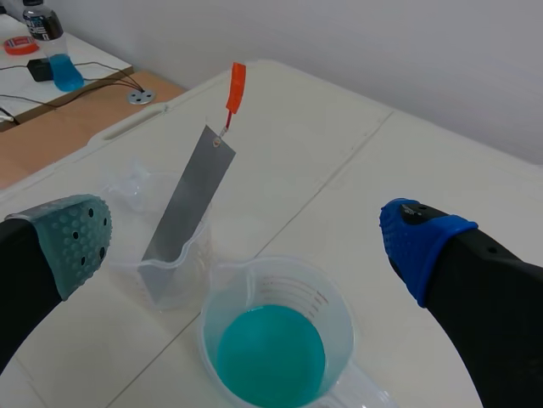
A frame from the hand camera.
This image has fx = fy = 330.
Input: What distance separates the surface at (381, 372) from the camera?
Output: 0.267 metres or so.
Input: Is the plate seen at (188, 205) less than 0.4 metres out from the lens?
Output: yes
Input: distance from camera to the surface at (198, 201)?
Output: That's 0.251 metres.
